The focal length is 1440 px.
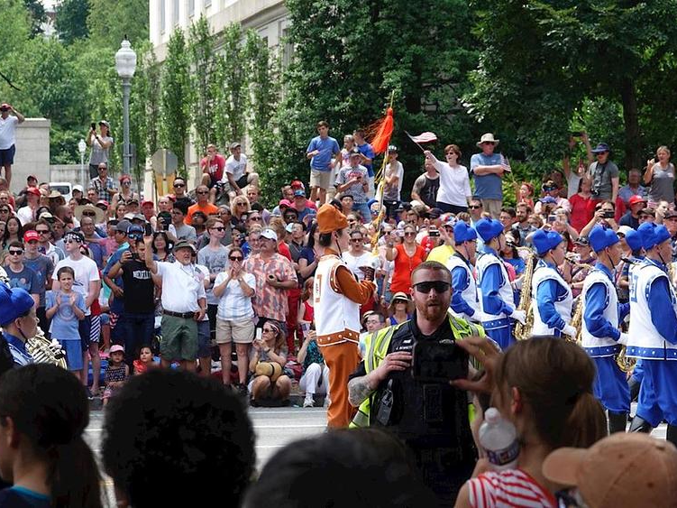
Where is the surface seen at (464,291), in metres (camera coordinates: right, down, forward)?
(1.31, 0.39, 15.00)

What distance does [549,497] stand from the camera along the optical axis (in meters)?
3.72

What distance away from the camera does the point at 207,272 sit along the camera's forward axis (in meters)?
17.1

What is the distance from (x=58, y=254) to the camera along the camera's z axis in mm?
17393

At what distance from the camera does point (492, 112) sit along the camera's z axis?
28.0 metres

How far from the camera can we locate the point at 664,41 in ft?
86.4

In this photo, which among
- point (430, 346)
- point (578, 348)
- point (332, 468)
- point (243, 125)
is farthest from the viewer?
point (243, 125)

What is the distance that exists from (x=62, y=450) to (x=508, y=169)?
20079 millimetres

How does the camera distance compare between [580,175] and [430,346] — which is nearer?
[430,346]

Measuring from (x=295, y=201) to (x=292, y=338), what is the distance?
4.36 m

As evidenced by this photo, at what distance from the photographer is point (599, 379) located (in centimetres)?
1171

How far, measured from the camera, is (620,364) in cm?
1335

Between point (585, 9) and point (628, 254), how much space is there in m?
11.3

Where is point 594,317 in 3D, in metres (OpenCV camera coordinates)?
(2.07, 0.51, 11.62)

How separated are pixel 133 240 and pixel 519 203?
6.50m

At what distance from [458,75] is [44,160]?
17946 mm

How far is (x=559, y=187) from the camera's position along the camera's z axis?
24.4 metres

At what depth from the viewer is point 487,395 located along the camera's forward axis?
458 cm

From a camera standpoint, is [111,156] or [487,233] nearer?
[487,233]

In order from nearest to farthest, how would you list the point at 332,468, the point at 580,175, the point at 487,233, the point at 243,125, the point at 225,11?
the point at 332,468 < the point at 487,233 < the point at 580,175 < the point at 243,125 < the point at 225,11

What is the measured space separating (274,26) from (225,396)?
44.2 metres

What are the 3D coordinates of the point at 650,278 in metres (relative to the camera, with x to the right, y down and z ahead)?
(2.35, 0.18, 10.84)

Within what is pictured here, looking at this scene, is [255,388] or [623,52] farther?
[623,52]
